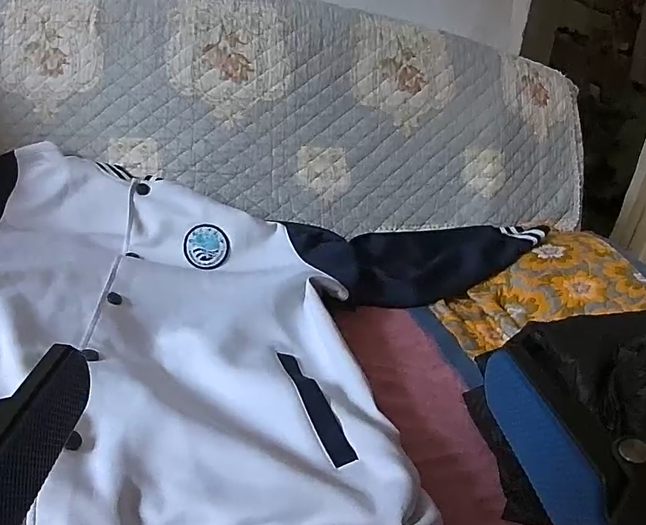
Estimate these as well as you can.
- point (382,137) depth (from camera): 76.0 centimeters
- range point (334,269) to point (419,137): 32.4 centimeters
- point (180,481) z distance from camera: 28.8 centimeters
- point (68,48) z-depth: 59.2 centimeters
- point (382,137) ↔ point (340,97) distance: 9.7 centimeters
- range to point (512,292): 63.4 centimeters
